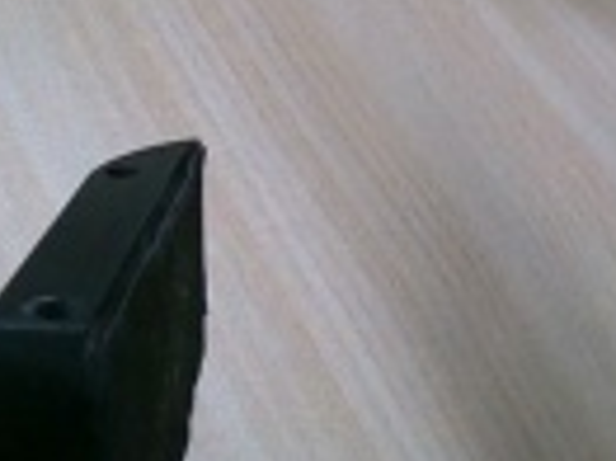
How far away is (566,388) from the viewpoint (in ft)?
0.505

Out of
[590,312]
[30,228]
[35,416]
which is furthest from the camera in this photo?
[30,228]

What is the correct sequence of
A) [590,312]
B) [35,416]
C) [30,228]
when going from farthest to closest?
[30,228] > [590,312] > [35,416]

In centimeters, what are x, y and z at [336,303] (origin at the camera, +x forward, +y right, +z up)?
(16.4, 0.5, -1.1)

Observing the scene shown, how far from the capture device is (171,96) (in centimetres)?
17.9

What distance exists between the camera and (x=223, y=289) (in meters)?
0.169

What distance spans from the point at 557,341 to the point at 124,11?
96 millimetres

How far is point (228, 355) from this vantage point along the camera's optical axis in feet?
0.545

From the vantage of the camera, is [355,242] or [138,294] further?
[355,242]

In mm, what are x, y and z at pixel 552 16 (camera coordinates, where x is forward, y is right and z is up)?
(168, 41, 36)

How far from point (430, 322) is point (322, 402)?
0.068ft

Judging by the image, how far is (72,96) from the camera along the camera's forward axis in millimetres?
184

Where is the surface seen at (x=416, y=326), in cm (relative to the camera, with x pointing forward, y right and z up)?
(16.1, 1.7, -1.5)

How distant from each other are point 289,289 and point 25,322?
3.77 inches

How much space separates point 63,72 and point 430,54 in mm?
67

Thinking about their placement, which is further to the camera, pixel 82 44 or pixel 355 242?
pixel 82 44

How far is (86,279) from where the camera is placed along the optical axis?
3.06 inches

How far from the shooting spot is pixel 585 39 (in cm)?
16.6

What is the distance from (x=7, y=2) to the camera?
0.630 feet

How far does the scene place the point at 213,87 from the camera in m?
0.178

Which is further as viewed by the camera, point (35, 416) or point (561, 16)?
point (561, 16)
